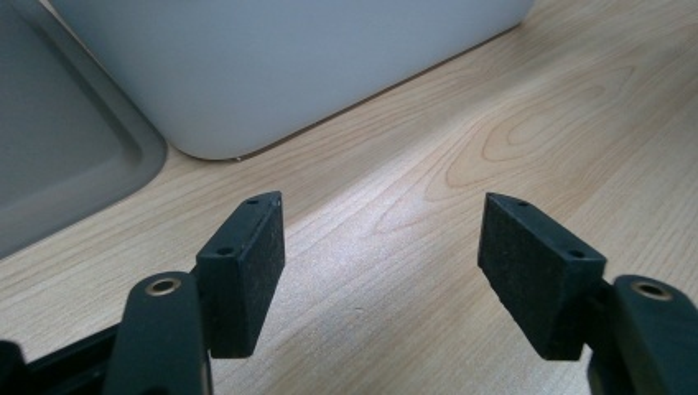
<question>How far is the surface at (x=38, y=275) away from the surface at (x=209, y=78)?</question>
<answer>9.1 cm</answer>
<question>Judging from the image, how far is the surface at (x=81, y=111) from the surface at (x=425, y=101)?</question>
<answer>18.2 cm</answer>
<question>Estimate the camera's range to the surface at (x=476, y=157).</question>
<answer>18.1 cm</answer>
